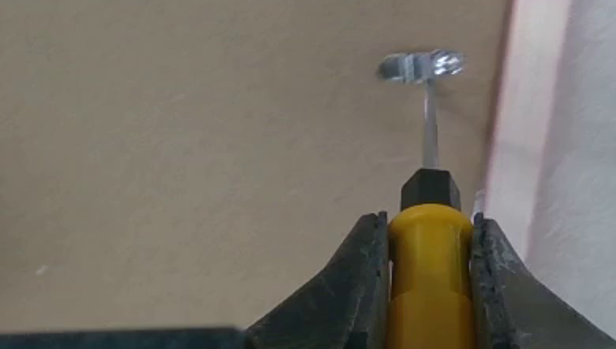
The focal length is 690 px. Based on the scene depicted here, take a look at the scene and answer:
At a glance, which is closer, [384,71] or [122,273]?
[384,71]

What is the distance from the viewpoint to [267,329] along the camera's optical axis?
8.8 cm

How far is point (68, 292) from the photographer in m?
0.237

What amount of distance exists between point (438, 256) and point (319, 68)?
9.0cm

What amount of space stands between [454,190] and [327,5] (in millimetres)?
71

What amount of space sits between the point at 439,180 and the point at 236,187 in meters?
0.082

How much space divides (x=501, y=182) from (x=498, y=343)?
134mm

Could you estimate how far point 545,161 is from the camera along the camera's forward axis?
20.1 centimetres

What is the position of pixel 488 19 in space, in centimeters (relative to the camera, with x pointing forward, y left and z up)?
(18.2, -5.0, 4.3)

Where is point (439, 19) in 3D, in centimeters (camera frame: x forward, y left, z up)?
(18.5, -3.6, 4.3)

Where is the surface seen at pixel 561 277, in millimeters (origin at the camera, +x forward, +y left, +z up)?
(213, -81, -33)

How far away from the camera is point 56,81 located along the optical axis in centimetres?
21.3

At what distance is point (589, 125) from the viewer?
0.194m

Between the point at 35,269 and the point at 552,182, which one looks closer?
the point at 552,182

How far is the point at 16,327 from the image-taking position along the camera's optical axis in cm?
24.6

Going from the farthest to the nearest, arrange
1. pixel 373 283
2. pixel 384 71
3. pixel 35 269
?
pixel 35 269 → pixel 384 71 → pixel 373 283

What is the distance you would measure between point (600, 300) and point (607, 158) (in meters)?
0.049

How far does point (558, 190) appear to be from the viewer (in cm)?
20.3

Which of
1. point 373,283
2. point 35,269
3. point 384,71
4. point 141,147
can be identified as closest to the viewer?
point 373,283

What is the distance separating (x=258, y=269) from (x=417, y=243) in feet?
0.341

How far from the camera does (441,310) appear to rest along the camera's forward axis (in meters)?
0.109

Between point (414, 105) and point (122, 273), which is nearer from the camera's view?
point (414, 105)

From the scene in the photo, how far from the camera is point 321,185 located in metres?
0.208
